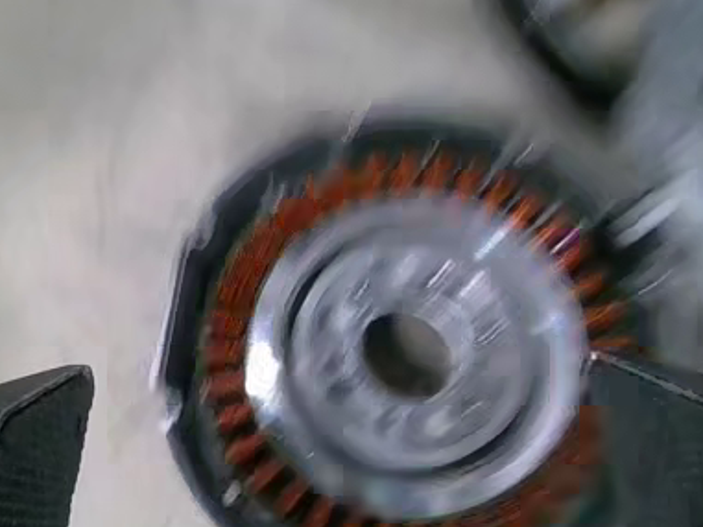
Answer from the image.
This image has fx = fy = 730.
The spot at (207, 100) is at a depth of 0.162 metres.
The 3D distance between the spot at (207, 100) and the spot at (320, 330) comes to 0.061 metres.
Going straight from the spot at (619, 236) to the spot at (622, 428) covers 0.049 metres.
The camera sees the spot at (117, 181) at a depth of 0.156 metres.
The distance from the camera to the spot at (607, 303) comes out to 0.132 metres.
